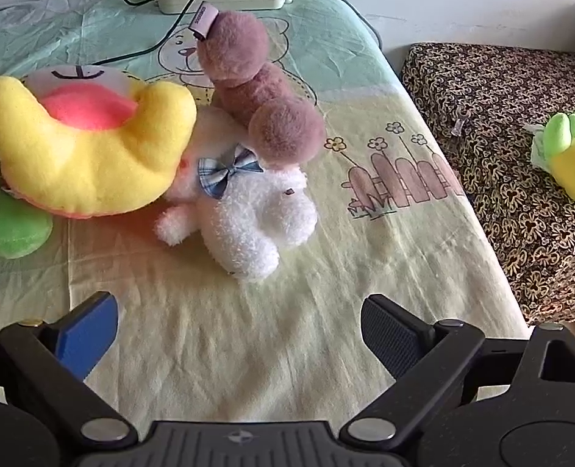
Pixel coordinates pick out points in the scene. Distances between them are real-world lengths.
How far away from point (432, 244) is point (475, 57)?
1.908 ft

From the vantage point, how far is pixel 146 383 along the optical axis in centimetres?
23.4

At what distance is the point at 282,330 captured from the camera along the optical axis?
0.854ft

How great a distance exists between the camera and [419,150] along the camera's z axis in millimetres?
366

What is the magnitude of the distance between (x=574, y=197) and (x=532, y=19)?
446 millimetres

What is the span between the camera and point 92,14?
1.647 feet

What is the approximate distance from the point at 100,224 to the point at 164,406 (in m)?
0.14

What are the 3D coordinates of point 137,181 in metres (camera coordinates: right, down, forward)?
(-0.079, -0.027, 0.231)

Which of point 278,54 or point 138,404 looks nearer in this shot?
point 138,404

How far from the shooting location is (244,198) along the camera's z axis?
27.0 centimetres

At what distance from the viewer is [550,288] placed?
1.681 feet

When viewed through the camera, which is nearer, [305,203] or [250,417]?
[250,417]

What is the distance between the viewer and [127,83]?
0.924ft

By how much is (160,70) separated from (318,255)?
0.27 meters

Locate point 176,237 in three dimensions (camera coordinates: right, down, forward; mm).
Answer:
(-67, 3, 272)

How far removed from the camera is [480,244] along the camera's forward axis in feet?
1.01

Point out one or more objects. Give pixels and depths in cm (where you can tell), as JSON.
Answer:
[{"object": "bow", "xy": [217, 178], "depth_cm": 27.0}, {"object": "brown bear", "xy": [263, 97]}, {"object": "green toy", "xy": [2, 224], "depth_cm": 22.8}]

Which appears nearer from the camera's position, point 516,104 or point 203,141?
point 203,141
